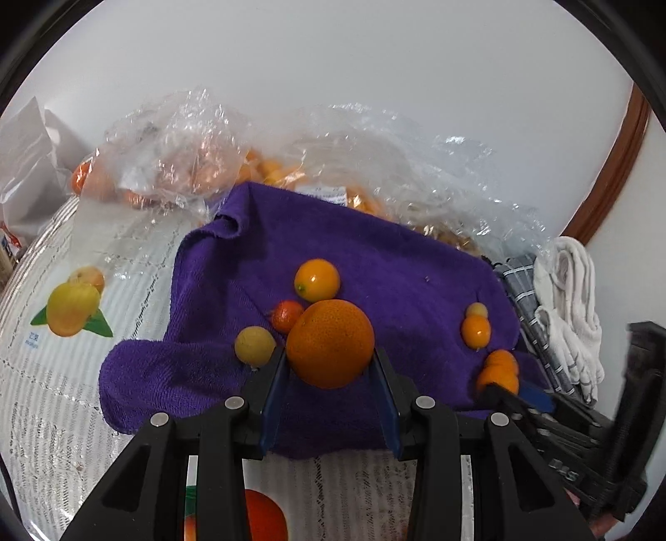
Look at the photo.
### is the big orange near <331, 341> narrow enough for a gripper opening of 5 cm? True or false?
True.

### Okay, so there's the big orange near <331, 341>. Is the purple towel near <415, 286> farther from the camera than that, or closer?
Farther.

